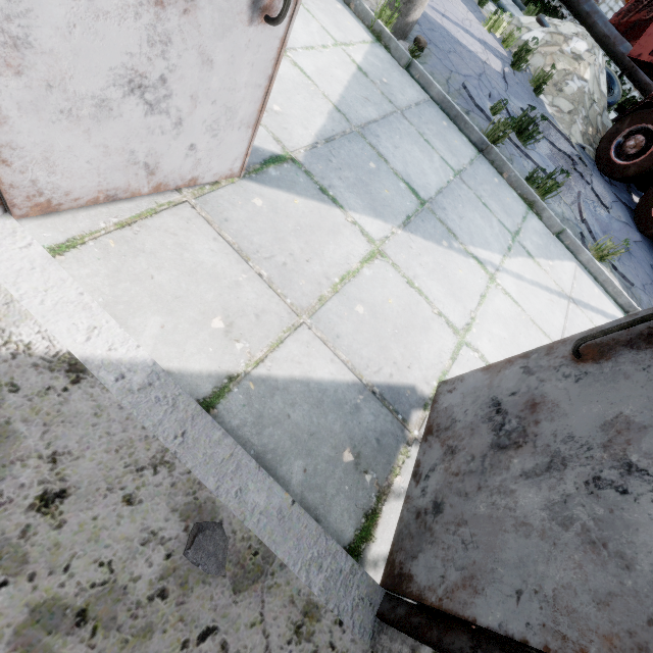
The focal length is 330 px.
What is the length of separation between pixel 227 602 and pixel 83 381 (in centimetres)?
100

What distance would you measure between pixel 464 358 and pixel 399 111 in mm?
2995

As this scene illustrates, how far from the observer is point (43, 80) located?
1.04 metres

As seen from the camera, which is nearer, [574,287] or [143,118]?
[143,118]

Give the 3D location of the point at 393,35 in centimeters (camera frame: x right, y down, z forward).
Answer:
(94, -409, 459)

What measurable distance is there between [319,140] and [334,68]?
1.29 meters

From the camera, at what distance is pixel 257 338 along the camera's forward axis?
1802mm

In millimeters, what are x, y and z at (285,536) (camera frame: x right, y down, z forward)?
(-175, 890, 1386)

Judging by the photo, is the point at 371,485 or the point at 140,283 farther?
the point at 371,485

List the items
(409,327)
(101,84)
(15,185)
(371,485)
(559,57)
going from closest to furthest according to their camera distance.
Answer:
(101,84)
(15,185)
(371,485)
(409,327)
(559,57)

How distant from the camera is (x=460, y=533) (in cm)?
132

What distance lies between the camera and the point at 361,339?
7.04ft

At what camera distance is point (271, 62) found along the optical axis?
1.51 meters

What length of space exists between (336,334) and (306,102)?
2.27 metres

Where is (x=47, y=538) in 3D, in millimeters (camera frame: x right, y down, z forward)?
(-908, 689, 1062)

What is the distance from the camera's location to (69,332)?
4.33 feet

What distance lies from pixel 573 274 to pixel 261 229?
4.20 metres

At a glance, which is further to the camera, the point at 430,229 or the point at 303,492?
the point at 430,229

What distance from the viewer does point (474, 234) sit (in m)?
3.44

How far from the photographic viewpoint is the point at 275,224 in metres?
2.20

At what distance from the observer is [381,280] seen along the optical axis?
246 cm

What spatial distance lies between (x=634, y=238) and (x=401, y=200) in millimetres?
5319

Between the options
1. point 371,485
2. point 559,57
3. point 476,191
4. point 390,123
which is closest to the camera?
point 371,485
